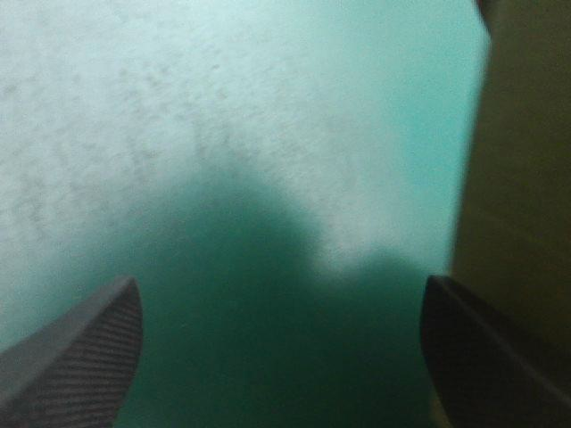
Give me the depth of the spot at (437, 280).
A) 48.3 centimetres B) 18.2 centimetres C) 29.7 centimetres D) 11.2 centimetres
D

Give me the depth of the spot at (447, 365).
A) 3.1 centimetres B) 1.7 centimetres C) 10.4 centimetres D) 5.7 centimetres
C

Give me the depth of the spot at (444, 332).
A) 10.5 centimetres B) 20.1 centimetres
A

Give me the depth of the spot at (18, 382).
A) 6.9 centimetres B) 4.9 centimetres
A

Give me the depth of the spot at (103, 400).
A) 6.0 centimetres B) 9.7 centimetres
B

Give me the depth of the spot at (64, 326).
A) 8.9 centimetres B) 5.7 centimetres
A

